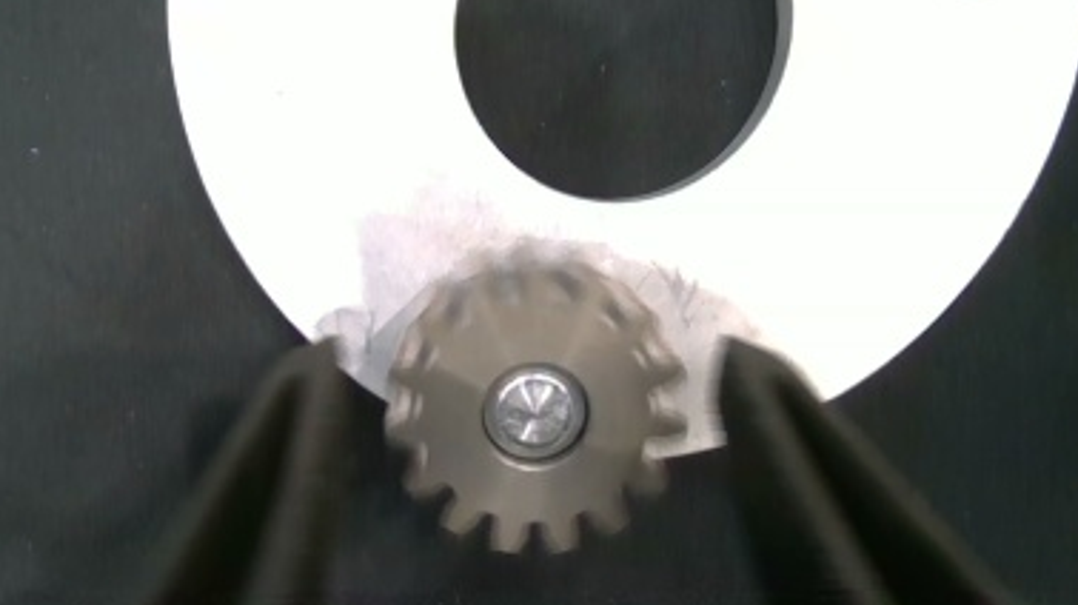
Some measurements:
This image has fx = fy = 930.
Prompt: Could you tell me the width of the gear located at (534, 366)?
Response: 3.6 centimetres

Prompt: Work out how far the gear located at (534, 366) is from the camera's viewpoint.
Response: 12.0 centimetres

